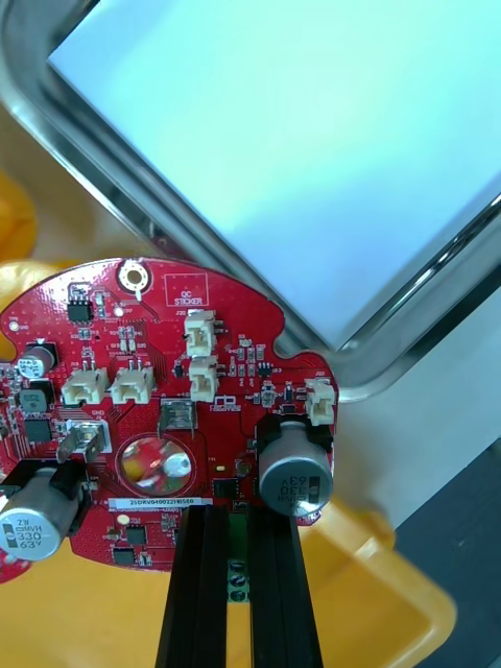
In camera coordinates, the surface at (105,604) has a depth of eleven inches.
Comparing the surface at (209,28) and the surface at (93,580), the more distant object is the surface at (93,580).
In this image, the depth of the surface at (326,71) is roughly eight inches.
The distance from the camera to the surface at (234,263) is nine inches.
